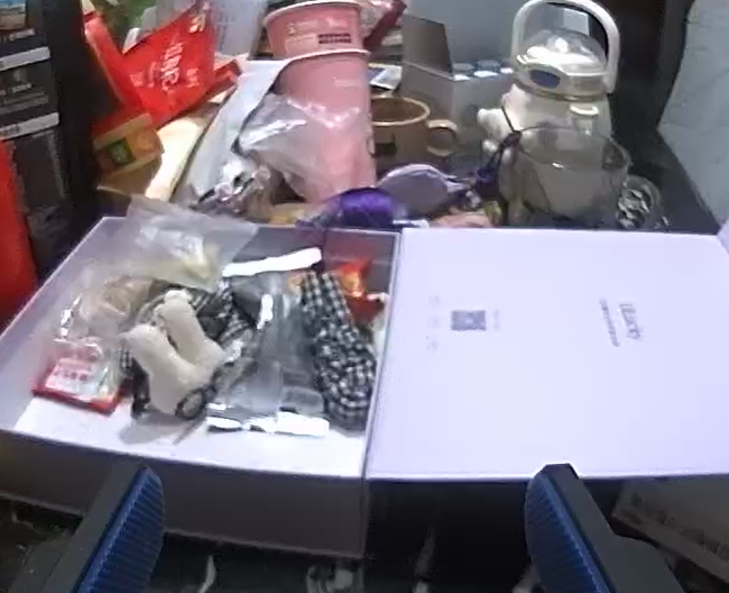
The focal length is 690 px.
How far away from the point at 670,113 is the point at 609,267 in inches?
22.52

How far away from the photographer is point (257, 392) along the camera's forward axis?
1.246 ft

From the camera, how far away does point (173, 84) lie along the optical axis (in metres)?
0.567

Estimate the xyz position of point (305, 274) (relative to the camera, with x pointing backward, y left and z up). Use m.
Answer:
(-0.418, 0.036, 0.013)

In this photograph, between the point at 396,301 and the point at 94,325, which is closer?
the point at 396,301

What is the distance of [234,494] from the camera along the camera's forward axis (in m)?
0.298

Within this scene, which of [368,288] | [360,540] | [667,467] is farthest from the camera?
[368,288]

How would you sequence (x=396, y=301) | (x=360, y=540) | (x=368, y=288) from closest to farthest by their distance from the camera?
1. (x=360, y=540)
2. (x=396, y=301)
3. (x=368, y=288)

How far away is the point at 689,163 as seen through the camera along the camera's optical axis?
0.785 m

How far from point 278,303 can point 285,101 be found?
0.200 metres

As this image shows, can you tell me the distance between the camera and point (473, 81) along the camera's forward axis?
63.7 cm

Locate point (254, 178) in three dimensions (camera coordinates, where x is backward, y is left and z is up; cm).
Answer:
(-47.4, 7.7, 8.3)

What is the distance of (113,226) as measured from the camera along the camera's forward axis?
48.7cm

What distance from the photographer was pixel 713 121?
2.465 feet

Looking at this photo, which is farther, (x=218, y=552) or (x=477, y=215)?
(x=477, y=215)

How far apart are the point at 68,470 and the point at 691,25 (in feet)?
2.895

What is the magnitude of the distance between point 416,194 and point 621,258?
0.169 m

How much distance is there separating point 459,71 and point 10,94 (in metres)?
0.444

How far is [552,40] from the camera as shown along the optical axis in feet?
1.771

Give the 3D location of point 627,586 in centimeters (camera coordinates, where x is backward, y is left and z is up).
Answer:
(-8.6, -3.7, -4.1)

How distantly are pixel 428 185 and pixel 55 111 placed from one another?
281mm

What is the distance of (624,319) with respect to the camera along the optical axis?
35.7cm

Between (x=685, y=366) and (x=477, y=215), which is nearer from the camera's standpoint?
(x=685, y=366)
